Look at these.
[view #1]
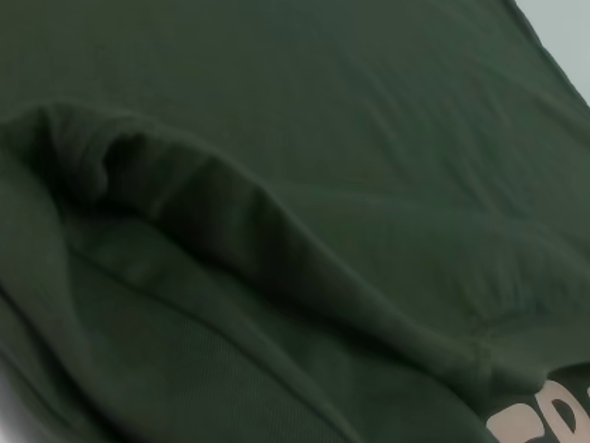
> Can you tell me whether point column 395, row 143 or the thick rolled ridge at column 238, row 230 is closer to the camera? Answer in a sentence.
From the camera's viewpoint, the closer of point column 395, row 143 and the thick rolled ridge at column 238, row 230 is the thick rolled ridge at column 238, row 230.
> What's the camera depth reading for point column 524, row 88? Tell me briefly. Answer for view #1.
The depth of point column 524, row 88 is 56.7 cm.
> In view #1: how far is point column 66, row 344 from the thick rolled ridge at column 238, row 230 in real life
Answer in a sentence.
The 3D distance between the thick rolled ridge at column 238, row 230 and point column 66, row 344 comes to 7.3 cm.
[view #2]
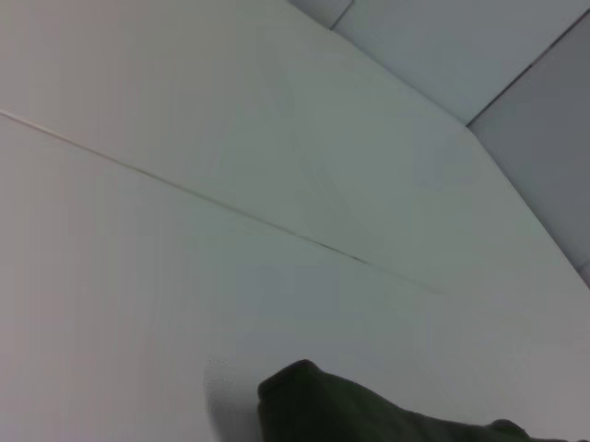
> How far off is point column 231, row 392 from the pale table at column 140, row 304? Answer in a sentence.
The straight-line distance between the pale table at column 140, row 304 and point column 231, row 392 is 5.6 cm.
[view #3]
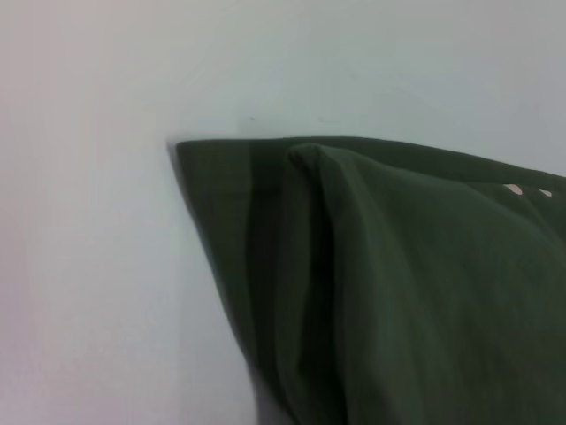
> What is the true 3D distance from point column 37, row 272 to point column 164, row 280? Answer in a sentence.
The estimated distance from point column 164, row 280 to point column 37, row 272 is 3.8 cm.
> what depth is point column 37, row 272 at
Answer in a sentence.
From the lens, point column 37, row 272 is about 15.5 cm away.
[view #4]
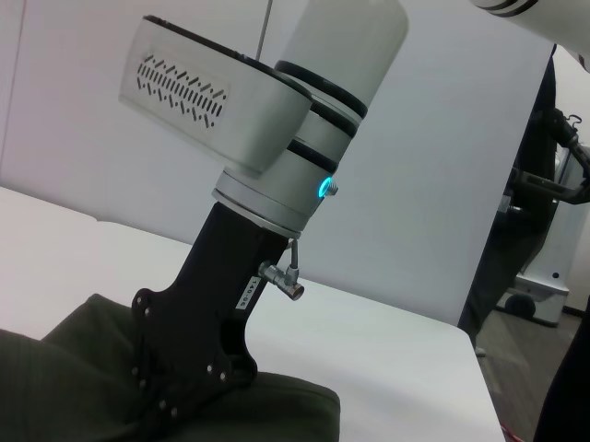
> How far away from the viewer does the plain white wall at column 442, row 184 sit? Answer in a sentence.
From where the picture was taken, the plain white wall at column 442, row 184 is about 78.3 cm away.
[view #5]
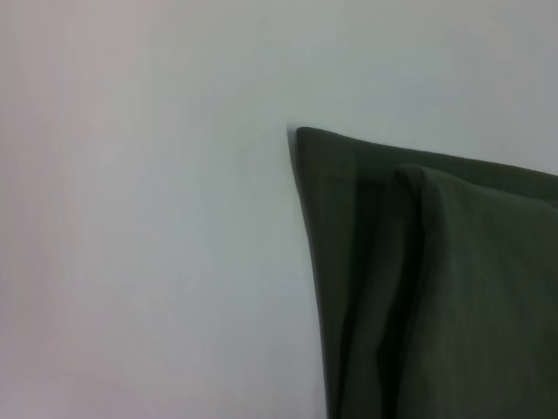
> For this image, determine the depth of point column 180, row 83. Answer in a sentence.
The camera is separated from point column 180, row 83 by 19.9 cm.
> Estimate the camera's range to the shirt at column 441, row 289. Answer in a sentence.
From the lens, the shirt at column 441, row 289 is about 22.3 cm away.
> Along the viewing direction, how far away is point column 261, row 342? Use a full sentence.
The distance between the camera and point column 261, row 342 comes out to 18.6 cm.
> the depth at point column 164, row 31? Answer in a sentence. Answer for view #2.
Point column 164, row 31 appears at a camera distance of 47.7 cm.
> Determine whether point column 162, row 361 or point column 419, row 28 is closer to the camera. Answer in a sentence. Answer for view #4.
The nearer to the camera, of point column 162, row 361 and point column 419, row 28, is point column 162, row 361.
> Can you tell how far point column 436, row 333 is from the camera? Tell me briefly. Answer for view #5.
Point column 436, row 333 sits 21.6 cm from the camera.
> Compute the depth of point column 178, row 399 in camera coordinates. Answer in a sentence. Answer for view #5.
Along the camera's viewing axis, point column 178, row 399 is 16.6 cm out.
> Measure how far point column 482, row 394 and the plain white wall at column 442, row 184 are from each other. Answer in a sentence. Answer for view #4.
The actual distance between point column 482, row 394 and the plain white wall at column 442, row 184 is close to 29.9 cm.
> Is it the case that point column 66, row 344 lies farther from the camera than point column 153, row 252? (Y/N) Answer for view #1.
N
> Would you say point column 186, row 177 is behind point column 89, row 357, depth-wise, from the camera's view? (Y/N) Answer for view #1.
Y
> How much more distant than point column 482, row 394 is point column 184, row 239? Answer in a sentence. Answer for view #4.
Point column 184, row 239 is more remote from the camera than point column 482, row 394 by 26.6 cm.
